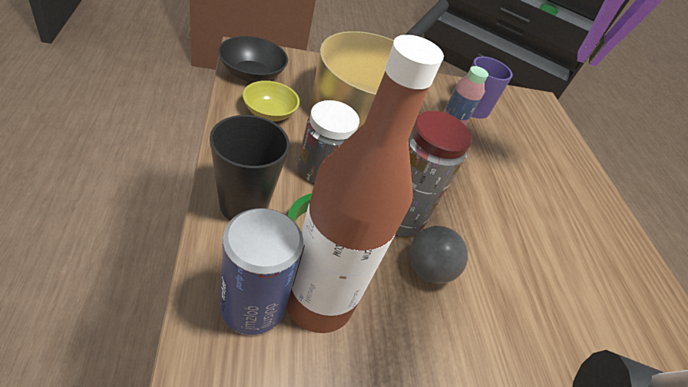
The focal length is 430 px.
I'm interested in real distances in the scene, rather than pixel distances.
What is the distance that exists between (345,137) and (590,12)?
2052mm

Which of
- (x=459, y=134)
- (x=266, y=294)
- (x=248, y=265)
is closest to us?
(x=248, y=265)

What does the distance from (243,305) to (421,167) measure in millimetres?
229

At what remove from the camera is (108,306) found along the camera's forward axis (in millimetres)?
1154

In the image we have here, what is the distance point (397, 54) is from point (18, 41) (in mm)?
2115

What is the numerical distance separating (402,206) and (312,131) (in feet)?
0.78

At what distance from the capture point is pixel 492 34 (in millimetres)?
2396

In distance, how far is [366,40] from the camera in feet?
2.30

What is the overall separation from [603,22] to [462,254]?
0.30m

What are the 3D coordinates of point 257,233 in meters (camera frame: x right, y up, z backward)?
(-0.071, -0.033, -0.357)

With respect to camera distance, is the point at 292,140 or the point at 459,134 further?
the point at 292,140

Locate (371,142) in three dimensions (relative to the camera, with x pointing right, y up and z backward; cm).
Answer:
(1.8, 3.4, -28.7)

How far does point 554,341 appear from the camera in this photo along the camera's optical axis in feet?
1.65

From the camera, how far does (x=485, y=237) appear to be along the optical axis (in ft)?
1.92

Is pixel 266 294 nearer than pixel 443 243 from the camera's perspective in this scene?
Yes

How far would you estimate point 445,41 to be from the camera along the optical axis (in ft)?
7.55

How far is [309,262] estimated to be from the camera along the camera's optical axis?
370mm

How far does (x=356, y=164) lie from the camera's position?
0.29 meters

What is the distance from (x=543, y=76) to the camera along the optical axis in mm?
2164

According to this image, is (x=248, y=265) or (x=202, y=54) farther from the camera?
(x=202, y=54)

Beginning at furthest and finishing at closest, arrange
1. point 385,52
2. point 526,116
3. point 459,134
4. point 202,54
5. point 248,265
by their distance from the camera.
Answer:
point 202,54 → point 526,116 → point 385,52 → point 459,134 → point 248,265

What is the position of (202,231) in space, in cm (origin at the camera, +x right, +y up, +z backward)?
(-16.0, -4.3, -48.9)

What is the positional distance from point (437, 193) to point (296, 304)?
19.9 centimetres
